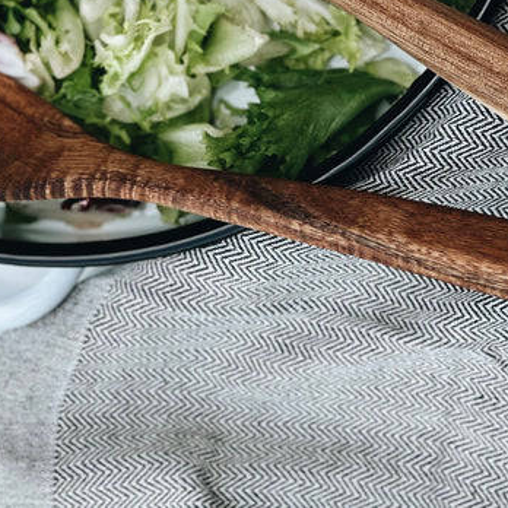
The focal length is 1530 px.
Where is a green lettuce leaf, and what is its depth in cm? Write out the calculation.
Pixel: (297, 118)
Edge pixels: (209, 159), (391, 81)
Apparent span = √((391 − 209)² + (159 − 81)²) = 198 px
Real span ≈ 7.4 cm
Distance from the camera = focal length × real span ÷ apparent span = 1530 × 7.4 ÷ 198 = 57.2 cm
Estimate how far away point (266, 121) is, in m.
0.57
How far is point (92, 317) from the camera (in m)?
0.62
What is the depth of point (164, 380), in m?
0.61
